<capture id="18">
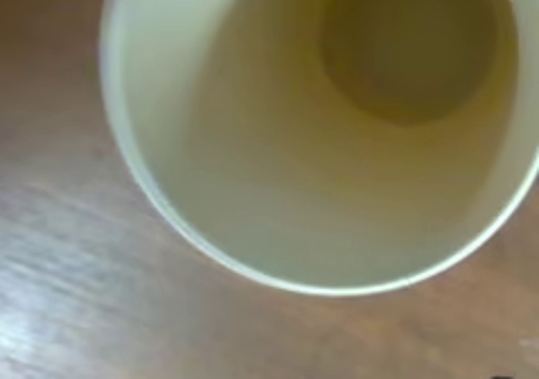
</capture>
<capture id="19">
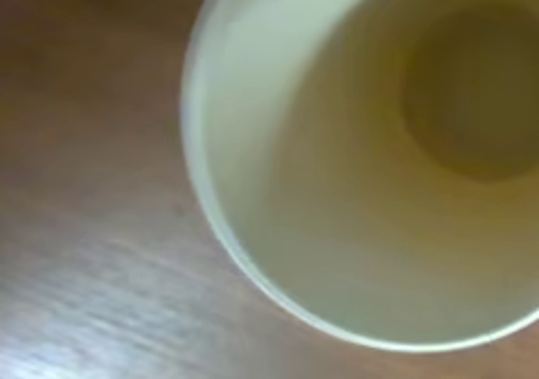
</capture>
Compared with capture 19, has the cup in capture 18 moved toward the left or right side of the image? left
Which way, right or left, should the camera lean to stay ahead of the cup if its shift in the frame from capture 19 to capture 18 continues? left
